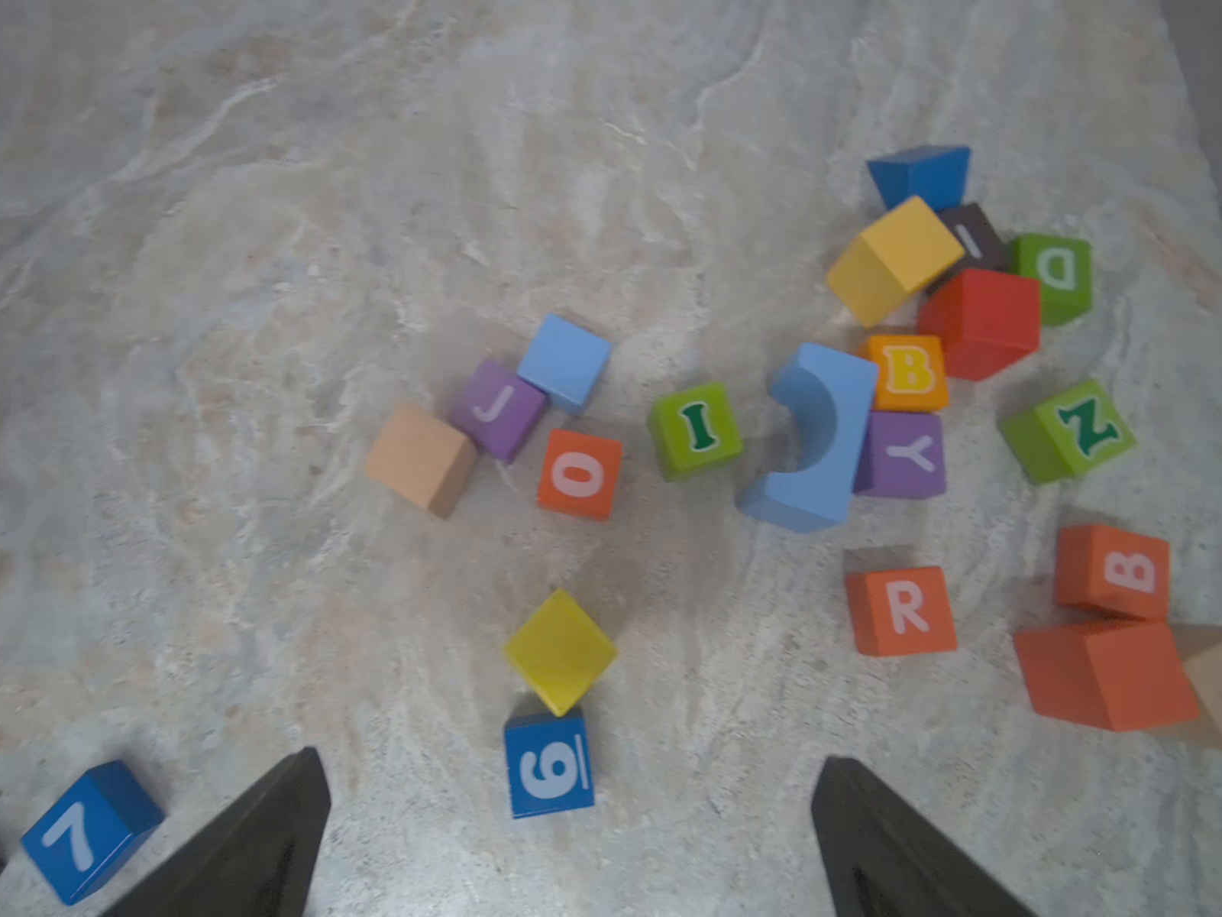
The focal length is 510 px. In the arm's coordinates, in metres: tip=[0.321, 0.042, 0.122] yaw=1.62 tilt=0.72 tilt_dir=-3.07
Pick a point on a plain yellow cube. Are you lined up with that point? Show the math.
Plain yellow cube: at (561, 651)
Where the gripper would land if lowered vertically: (572, 710)
Error right in the picture ≈ -0.004 m
Error up in the picture ≈ 0.018 m
Picture right, in the arm's axes = (cos(yaw), sin(yaw)) = (cos(1.62), sin(1.62)) = (-0.049, 0.999)
Picture up, in the arm's axes = (-sin(yaw), cos(yaw)) = (-0.999, -0.049)
Move = error right · picture right + error up · picture up = -0.004 · (-0.049, 0.999) + 0.018 · (-0.999, -0.049) = (-0.018, -0.005) m
New position = tip + move = (0.321, 0.042) + (-0.018, -0.005) = (0.303, 0.037) m
Length of the move = √((-0.018)² + (-0.005)²) = 0.019 m
Lined up (within 0.02 m)? 0.019 < 0.02, so yes
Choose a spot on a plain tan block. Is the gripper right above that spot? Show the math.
Plain tan block: at (424, 456)
Where the gripper would land if lowered vertically: (572, 710)
Error right in the picture ≈ -0.056 m
Error up in the picture ≈ 0.083 m
Picture right, in the arm's axes = (cos(yaw), sin(yaw)) = (cos(1.62), sin(1.62)) = (-0.049, 0.999)
Picture up, in the arm's axes = (-sin(yaw), cos(yaw)) = (-0.999, -0.049)
Move = error right · picture right + error up · picture up = -0.056 · (-0.049, 0.999) + 0.083 · (-0.999, -0.049) = (-0.080, -0.060) m
New position = tip + move = (0.321, 0.042) + (-0.080, -0.060) = (0.241, -0.018) m
Length of the move = √((-0.080)² + (-0.060)²) = 0.100 m
Lined up (within 0.02 m)? 0.100 ≥ 0.02, so no
